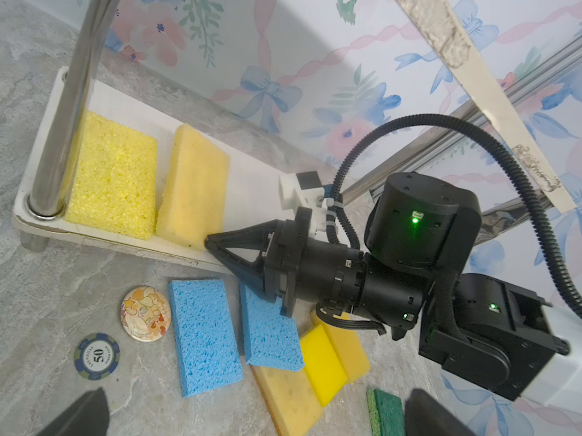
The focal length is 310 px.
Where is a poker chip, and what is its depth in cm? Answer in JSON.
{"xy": [97, 355], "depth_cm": 29.7}
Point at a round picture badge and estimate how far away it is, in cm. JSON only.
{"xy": [146, 313], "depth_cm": 34.0}
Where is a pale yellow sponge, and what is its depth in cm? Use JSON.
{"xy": [193, 185], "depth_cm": 36.0}
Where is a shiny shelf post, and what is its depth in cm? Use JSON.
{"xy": [73, 89], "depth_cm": 17.4}
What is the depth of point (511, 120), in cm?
22.3
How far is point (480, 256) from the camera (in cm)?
75.3
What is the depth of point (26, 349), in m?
0.269
